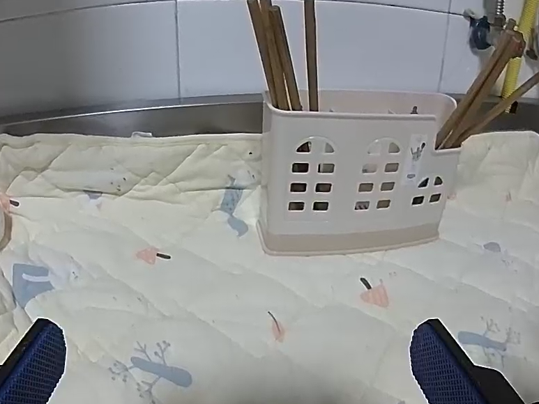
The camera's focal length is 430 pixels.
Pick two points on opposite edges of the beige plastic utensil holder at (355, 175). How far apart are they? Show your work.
True size ≈ 15.6 cm
Edges: (359, 91), (359, 251)
Size in pixels = 251 - 91 = 160 px
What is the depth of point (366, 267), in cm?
38.8
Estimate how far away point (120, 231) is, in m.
0.42
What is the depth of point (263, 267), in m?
0.39
